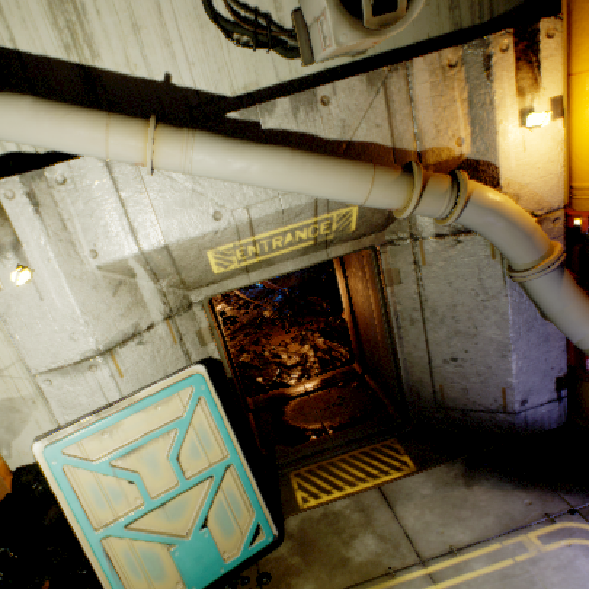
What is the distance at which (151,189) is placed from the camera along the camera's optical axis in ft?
12.8

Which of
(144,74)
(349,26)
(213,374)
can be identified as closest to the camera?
(349,26)

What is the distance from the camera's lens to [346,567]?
13.8 ft

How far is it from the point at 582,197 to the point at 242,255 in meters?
3.18

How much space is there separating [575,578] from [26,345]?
4.95 m

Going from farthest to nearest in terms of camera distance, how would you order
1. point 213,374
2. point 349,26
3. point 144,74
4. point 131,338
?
point 213,374 → point 131,338 → point 144,74 → point 349,26

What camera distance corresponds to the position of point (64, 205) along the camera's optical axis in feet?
12.4

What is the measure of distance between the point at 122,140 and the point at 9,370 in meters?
2.52

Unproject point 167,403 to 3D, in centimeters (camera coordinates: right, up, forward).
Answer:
(-118, -102, 416)

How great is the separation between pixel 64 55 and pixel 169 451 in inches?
133

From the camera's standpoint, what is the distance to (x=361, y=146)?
13.7ft

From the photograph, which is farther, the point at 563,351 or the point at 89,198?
the point at 563,351

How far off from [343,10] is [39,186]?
103 inches

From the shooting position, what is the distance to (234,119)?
3906mm

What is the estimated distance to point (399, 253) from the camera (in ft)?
16.5

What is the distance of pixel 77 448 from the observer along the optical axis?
378cm

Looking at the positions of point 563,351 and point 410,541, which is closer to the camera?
point 410,541

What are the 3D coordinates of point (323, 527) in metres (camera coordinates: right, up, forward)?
(0.30, -2.47, 4.72)

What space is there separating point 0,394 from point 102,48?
3.27m

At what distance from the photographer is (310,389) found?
23.5 ft

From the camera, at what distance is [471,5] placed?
4.37 metres

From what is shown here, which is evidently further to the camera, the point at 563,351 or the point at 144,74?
the point at 563,351

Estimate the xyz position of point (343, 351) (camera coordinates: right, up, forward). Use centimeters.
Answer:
(83, -100, 797)
